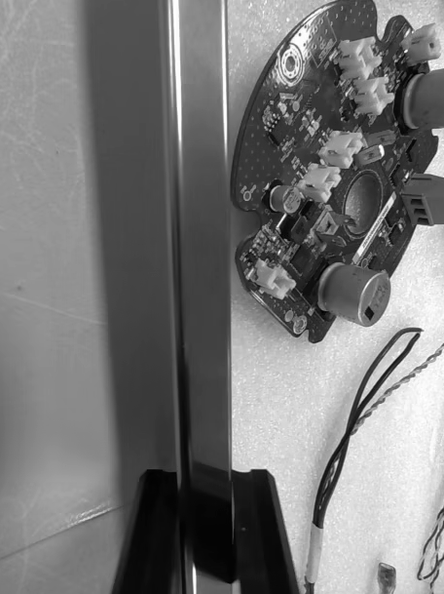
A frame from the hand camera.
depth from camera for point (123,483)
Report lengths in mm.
110 mm
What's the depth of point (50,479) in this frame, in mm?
96 mm
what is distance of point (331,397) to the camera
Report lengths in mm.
192 mm
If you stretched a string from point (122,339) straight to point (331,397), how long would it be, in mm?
127 mm
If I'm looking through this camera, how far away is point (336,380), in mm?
191 mm
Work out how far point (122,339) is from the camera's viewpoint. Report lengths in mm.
101 mm
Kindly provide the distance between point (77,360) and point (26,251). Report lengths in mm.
29 mm
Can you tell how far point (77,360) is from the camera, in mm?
94 mm
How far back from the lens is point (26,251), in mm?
82 mm
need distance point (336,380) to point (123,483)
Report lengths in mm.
118 mm
